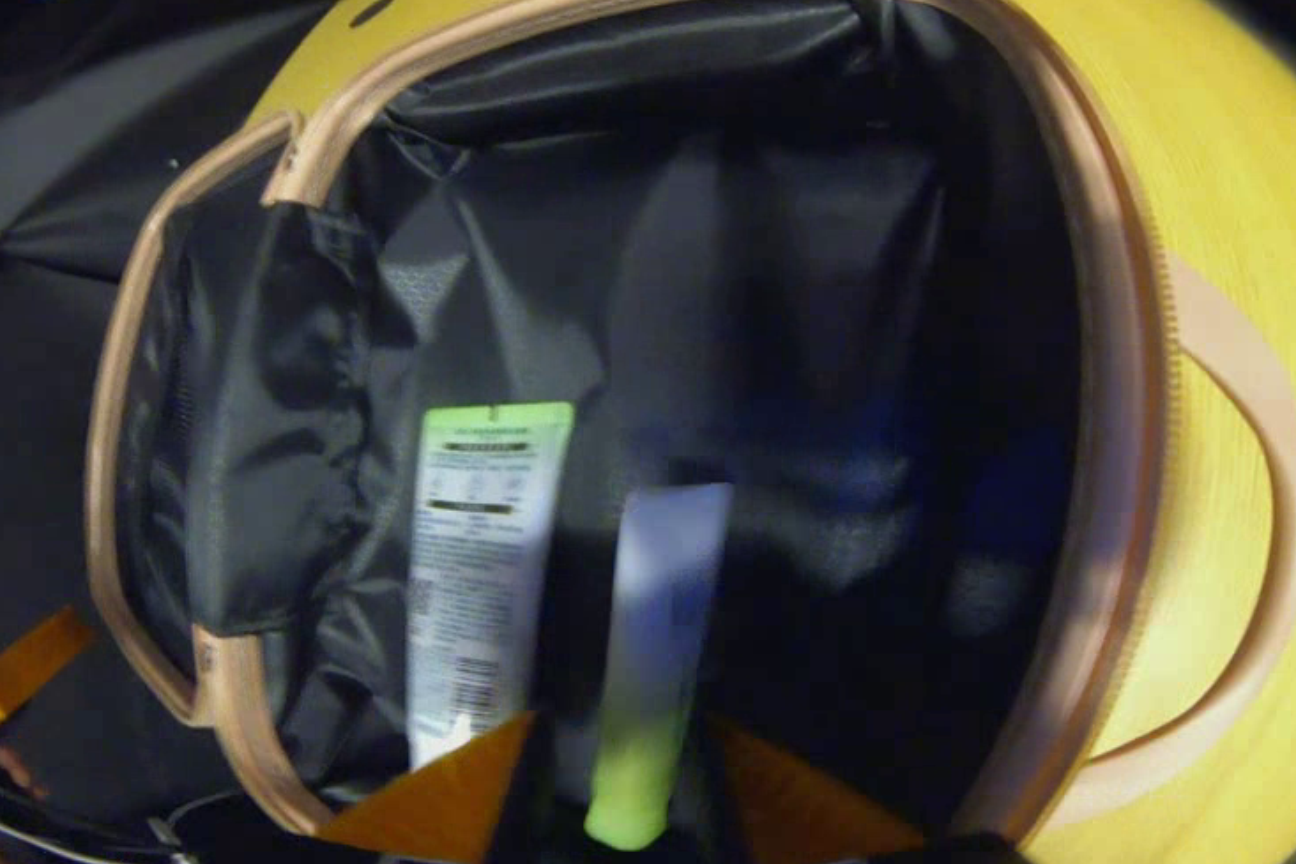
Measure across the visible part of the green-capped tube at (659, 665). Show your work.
Actual span ≈ 2.1 cm
Edges: (607, 656), (698, 672)
Apparent span = √((698 − 607)² + (672 − 656)²) = 92 px
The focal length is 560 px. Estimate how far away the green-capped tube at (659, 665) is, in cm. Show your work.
Distance from the camera = focal length × actual span ÷ apparent span = 560 × 2.1 ÷ 92 = 12.8 cm
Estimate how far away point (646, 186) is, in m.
0.154
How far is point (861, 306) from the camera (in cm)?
13.1
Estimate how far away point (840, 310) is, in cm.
13.3
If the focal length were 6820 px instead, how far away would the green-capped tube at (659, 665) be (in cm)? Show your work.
Distance from the camera = focal length × actual span ÷ apparent span = 6820 × 2.1 ÷ 92 = 155.7 cm
